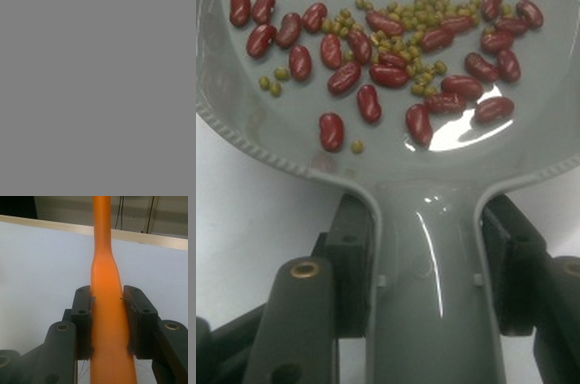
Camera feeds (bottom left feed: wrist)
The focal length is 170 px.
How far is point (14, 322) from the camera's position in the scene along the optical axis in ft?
0.699

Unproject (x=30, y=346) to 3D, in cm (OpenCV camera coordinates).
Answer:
(-7.1, 6.2, 18.7)

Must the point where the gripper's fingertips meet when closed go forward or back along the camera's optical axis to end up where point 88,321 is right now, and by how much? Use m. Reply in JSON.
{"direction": "back", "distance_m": 0.034}

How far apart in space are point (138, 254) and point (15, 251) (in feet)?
0.824

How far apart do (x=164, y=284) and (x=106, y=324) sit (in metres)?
0.202

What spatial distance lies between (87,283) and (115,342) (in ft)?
0.624

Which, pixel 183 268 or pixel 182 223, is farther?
pixel 182 223

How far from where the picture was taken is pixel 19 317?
8.61 inches

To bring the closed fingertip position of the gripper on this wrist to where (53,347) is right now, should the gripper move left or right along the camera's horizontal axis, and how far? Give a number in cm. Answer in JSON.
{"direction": "left", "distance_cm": 2.2}

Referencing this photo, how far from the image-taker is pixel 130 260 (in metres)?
0.314

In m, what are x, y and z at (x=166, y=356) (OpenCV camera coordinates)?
(0.026, 0.024, 0.061)

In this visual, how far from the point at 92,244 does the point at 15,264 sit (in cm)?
15.8

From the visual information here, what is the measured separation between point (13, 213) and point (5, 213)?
0.062m

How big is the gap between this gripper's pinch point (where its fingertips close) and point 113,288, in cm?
1.1

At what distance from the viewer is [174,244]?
39.8cm

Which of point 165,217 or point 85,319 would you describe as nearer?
point 85,319

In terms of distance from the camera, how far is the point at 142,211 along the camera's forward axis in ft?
4.300

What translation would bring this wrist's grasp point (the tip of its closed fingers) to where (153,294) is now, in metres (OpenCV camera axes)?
(0.079, 0.000, 0.134)

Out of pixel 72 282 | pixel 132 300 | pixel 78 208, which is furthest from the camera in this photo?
pixel 78 208

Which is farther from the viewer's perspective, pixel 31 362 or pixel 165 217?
pixel 165 217

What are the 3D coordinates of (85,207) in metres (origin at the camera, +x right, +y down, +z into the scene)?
(-0.068, -0.684, 1.403)

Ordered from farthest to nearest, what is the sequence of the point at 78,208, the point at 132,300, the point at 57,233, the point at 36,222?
the point at 78,208, the point at 36,222, the point at 57,233, the point at 132,300

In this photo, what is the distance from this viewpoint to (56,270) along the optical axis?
297 millimetres

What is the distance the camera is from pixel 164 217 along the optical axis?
129.5cm

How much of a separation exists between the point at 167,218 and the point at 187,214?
136 mm

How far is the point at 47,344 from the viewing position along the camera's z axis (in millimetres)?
61

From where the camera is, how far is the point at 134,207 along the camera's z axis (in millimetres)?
1310
